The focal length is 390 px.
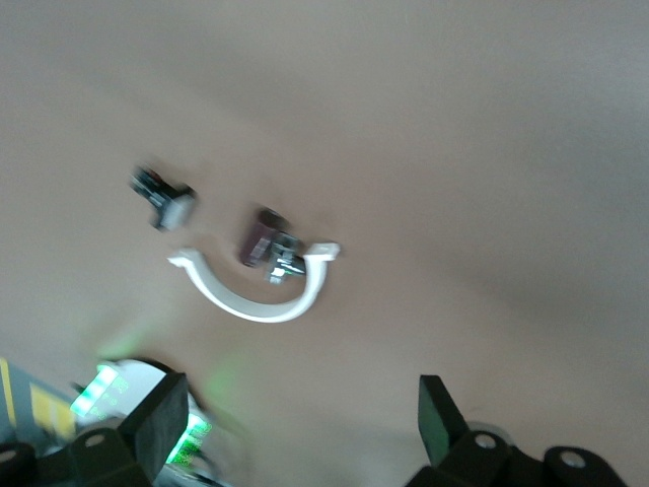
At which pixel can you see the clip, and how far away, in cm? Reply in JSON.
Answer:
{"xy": [266, 312], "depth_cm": 46.6}

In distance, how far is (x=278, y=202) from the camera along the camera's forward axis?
40.1 centimetres

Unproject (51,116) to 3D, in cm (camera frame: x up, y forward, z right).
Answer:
(14.4, 42.5, -30.1)

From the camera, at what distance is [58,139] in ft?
1.437

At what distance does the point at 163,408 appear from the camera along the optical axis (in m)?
0.127

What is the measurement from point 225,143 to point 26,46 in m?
0.223

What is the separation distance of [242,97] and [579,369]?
1.412 feet

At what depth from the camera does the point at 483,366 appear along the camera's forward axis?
1.429 ft

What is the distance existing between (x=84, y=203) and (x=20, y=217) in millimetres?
124

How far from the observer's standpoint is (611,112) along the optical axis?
0.285 meters

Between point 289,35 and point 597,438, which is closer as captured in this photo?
point 289,35

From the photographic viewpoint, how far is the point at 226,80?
352 millimetres

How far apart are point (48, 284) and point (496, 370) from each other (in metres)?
0.626

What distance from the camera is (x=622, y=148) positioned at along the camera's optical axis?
295mm

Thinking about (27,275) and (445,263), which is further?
(27,275)

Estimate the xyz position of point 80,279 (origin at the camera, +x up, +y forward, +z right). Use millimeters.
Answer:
(-45, 554, -351)

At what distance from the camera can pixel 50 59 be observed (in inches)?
15.34

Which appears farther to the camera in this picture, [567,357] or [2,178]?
[2,178]
